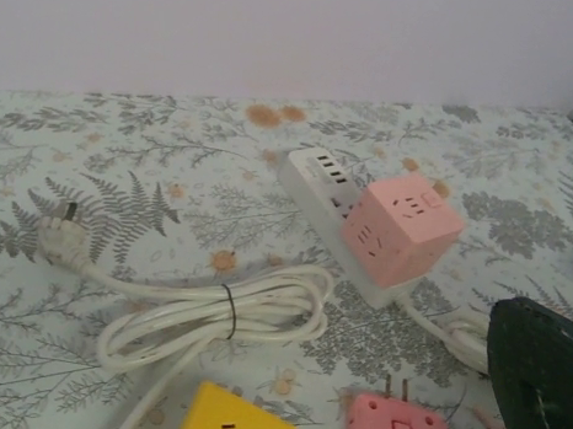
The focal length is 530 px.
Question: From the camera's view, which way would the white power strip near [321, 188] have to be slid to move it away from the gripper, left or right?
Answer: Right.

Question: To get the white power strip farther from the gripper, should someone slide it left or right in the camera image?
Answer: Right.

